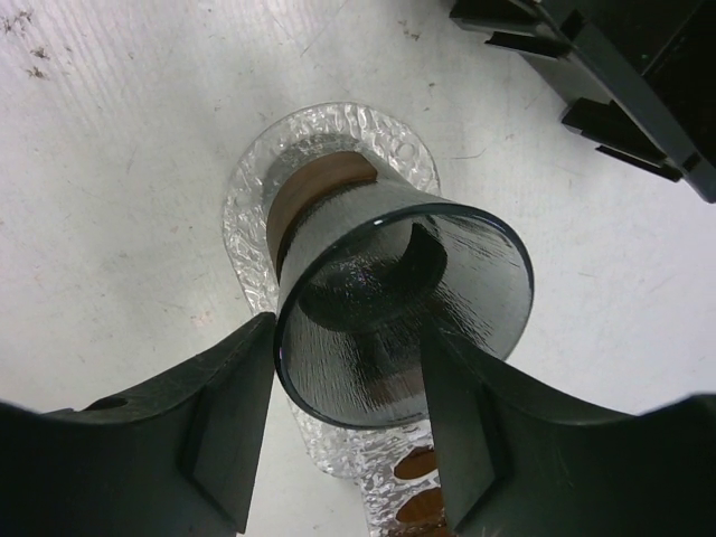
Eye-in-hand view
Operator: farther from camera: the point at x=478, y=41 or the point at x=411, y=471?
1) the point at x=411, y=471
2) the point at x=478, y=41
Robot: 1) the point at x=411, y=471
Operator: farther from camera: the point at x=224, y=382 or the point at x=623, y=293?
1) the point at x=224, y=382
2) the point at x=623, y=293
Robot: 2) the point at x=623, y=293
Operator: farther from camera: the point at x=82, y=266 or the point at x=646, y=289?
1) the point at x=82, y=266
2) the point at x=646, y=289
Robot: 2) the point at x=646, y=289
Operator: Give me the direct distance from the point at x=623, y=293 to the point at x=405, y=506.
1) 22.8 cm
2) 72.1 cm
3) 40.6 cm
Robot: 1) 22.8 cm
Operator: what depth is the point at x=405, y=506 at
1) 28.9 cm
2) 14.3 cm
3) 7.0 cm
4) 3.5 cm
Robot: 1) 28.9 cm
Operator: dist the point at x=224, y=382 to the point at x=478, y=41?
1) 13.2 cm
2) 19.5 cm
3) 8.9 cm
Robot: 2) 19.5 cm
